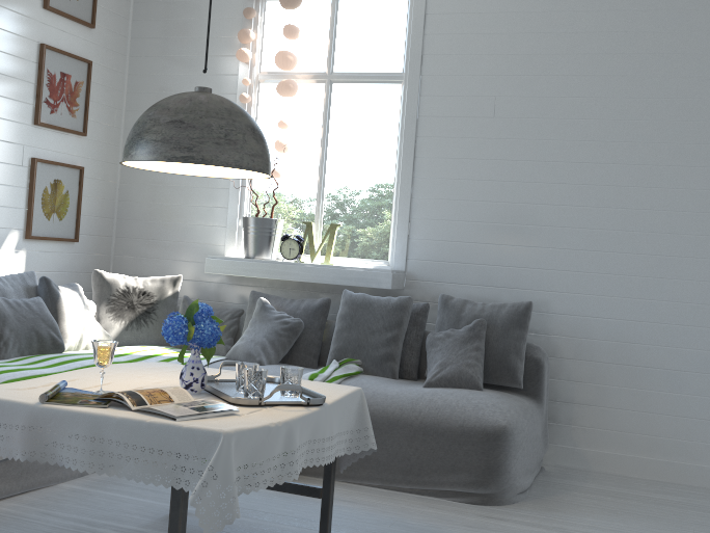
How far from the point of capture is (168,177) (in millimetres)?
7379

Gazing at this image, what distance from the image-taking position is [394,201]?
6.74 metres

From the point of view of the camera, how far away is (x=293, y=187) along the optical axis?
7.06 m

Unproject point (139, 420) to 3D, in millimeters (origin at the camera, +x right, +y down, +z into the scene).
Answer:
(-695, 496, 2987)

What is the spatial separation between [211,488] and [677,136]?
4.38 meters

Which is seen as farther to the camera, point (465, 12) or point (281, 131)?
point (281, 131)

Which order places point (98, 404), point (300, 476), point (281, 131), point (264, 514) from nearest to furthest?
point (98, 404), point (264, 514), point (300, 476), point (281, 131)

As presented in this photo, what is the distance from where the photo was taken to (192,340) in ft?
11.8

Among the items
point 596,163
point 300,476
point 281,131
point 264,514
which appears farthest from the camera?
point 281,131

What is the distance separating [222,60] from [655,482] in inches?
174

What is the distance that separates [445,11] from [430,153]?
1.02 m

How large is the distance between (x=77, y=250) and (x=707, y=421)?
4.71 meters

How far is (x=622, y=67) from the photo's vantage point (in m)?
6.14

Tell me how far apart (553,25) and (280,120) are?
7.12ft

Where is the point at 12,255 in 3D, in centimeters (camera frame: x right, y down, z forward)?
(-239, -8, 648)

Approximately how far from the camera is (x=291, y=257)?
22.0 ft

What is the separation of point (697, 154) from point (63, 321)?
4245 millimetres

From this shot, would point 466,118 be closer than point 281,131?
Yes

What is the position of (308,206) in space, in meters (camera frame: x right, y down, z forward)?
(-0.35, -0.46, 7.02)

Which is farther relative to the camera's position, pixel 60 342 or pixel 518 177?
pixel 518 177

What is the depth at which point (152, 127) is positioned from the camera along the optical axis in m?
3.43

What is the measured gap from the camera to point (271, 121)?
281 inches

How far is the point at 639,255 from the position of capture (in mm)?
6083
